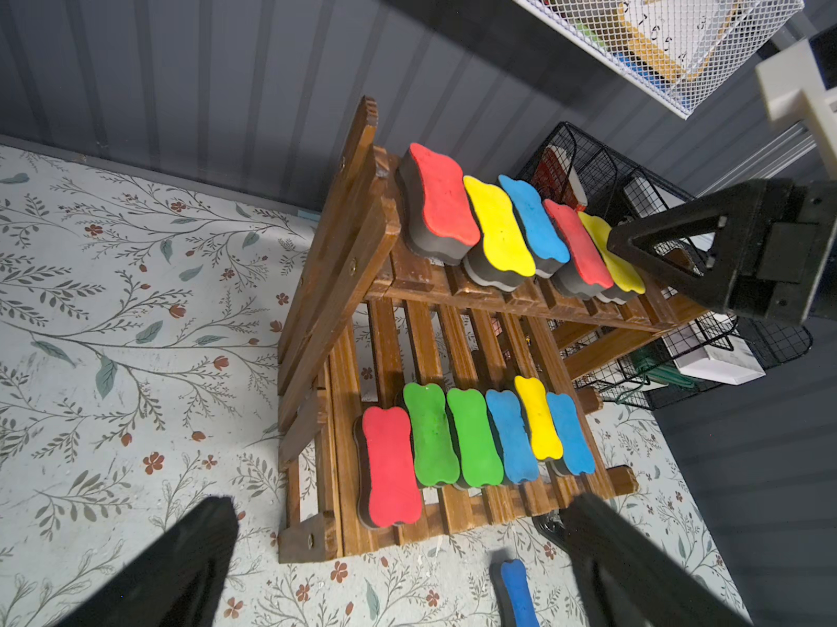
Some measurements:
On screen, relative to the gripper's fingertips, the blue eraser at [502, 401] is higher.
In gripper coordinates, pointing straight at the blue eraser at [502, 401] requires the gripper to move down.
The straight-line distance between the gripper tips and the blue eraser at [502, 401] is 22.5 cm.
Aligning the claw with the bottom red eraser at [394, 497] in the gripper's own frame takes 0.1 cm left and 10.7 cm down.
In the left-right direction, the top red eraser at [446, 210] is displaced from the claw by 2.7 cm right.
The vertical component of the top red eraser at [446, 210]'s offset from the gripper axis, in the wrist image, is 5.1 cm up.
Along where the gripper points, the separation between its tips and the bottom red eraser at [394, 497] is 8.6 cm.
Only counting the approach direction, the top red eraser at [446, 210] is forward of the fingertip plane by 12.4 cm.
